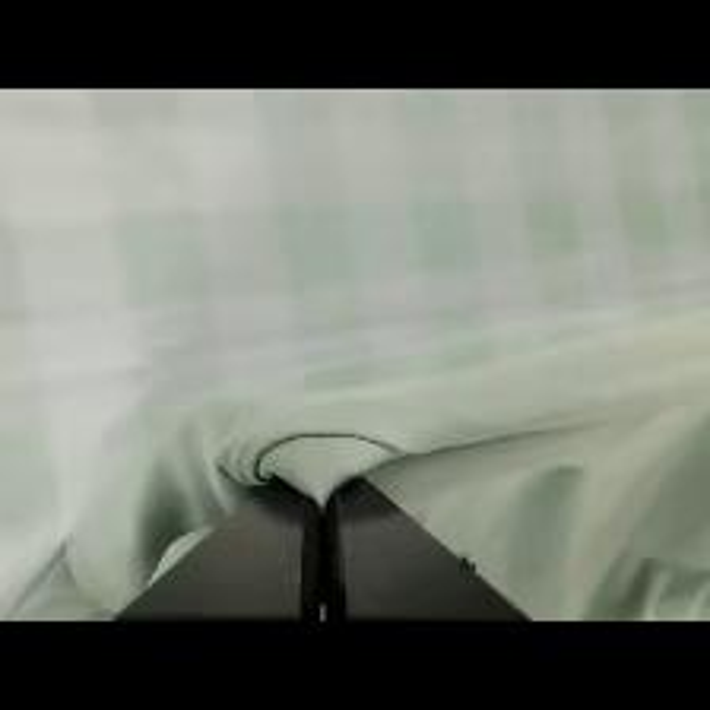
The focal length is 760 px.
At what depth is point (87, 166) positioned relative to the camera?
12.55 inches

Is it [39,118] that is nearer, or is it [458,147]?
[39,118]

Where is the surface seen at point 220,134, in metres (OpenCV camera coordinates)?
(-0.050, -0.106, 0.346)

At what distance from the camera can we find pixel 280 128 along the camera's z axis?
36.0 cm

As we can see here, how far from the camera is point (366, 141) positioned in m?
0.382

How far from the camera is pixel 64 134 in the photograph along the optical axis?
316 millimetres

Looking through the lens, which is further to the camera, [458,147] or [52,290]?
[458,147]

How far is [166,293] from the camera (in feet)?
1.080

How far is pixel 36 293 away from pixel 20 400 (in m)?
0.044

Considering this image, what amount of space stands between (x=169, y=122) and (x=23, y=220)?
0.078m

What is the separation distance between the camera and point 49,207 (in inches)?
12.23

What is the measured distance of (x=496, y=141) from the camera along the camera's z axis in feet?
1.375

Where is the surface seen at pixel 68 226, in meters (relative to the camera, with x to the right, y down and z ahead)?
(-0.108, -0.058, 0.313)

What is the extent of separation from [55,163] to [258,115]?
0.315ft

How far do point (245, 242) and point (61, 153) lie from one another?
0.086 m

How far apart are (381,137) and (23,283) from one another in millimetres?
189

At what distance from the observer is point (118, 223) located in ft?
1.059

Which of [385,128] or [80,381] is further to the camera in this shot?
[385,128]

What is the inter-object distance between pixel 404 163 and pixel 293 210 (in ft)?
0.231

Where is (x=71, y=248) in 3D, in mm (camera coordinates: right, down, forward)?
(-106, -49, 313)

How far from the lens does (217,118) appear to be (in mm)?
346
